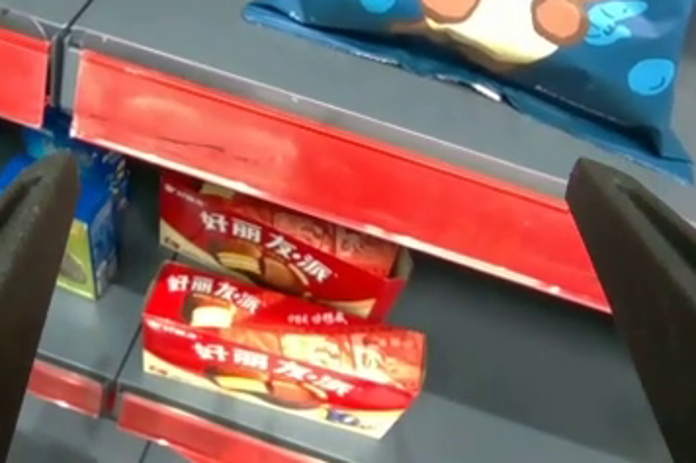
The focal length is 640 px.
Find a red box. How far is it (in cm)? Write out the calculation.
Position in the image: (239, 338)
Opposite edges: (146, 312), (418, 391)
Span in the image = sqrt((418 - 146)^2 + (391 - 312)^2) = 283 px
Physical span: about 23.2 cm
Distance from the camera = focal length * physical span / span in the image = 640 * 23.2 / 283 = 52.5 cm
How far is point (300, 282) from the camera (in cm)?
62.1
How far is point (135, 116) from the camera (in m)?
0.28
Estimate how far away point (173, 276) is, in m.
0.55
